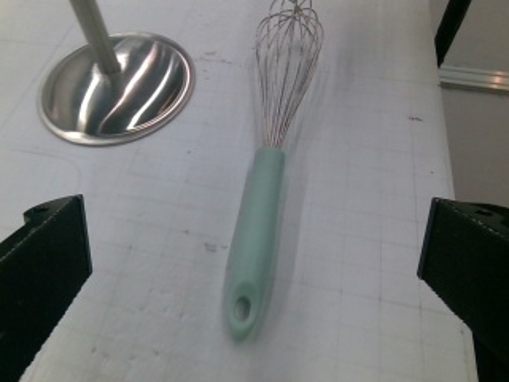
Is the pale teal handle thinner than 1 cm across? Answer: No.
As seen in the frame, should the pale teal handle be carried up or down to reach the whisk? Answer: up
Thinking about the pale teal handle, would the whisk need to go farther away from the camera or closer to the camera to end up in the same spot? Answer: closer
